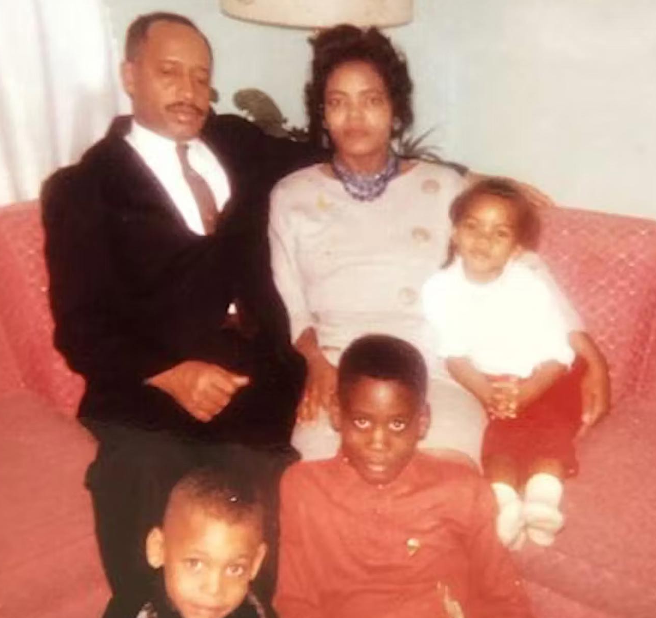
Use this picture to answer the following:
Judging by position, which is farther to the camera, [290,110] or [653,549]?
[290,110]

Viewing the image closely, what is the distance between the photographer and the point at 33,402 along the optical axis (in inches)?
92.4

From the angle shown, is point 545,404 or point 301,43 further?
point 301,43

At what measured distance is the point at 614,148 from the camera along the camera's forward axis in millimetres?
2879

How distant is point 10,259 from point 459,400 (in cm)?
97

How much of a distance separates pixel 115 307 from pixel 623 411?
3.41ft

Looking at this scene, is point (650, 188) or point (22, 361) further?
point (650, 188)

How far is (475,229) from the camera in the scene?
210cm

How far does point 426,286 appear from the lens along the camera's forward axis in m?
2.19

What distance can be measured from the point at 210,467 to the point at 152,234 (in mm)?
478

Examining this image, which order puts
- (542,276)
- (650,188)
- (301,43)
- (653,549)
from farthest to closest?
(301,43) > (650,188) > (542,276) > (653,549)

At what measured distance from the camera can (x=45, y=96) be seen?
2760 mm

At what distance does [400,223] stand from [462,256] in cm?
15

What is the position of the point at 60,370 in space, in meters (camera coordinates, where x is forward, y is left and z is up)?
(2.32, 0.55, -0.13)

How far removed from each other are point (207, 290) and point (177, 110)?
350mm

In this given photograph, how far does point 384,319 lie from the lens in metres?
2.18

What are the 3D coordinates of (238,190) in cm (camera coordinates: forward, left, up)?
(227, 18, 24)

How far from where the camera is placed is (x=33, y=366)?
236 cm

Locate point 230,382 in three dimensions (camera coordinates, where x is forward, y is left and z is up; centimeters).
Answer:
(205, 18, -14)

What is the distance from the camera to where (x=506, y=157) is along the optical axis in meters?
3.17

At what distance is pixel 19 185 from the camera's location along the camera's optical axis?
279cm

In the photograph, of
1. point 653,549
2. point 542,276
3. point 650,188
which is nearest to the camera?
point 653,549

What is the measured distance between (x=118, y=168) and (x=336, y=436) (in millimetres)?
653
